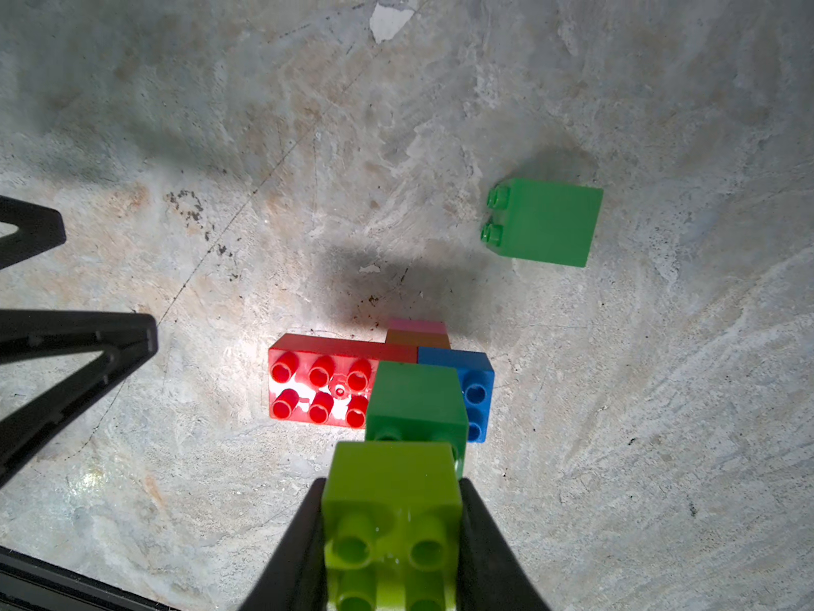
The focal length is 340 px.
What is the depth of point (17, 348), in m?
0.088
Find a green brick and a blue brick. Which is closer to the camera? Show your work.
Green brick: at (390, 499), depth ≈ 7.4 cm
Blue brick: at (475, 372), depth ≈ 14.0 cm
Depths: 7.4 < 14.0
Closer to the camera: green brick
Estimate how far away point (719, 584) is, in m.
0.221
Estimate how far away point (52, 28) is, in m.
0.179
